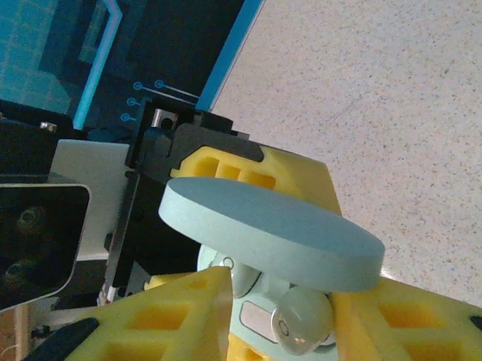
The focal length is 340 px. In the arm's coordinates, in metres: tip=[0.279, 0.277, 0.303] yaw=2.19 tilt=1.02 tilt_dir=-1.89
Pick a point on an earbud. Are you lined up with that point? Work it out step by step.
Earbud: at (303, 313)
Where the gripper would land if lowered vertically: (281, 282)
Offset right in the picture ~ 0.013 m
Offset up in the picture ~ -0.006 m
Picture right, in the arm's axes = (cos(yaw), sin(yaw)) = (cos(2.19), sin(2.19)) = (-0.580, 0.814)
Picture up, in the arm's axes = (-sin(yaw), cos(yaw)) = (-0.814, -0.580)
Move = offset right * picture right + offset up * picture up = 0.013 * (-0.580, 0.814) + (-0.006) * (-0.814, -0.580) = (-0.003, 0.014) m
Target = tip + move = (0.279, 0.277) + (-0.003, 0.014) = (0.276, 0.291) m
Distance to move = sqrt((-0.003)**2 + 0.014**2) = 0.014 m
Lined up (within 0.02 m)? 0.014 < 0.02, so yes
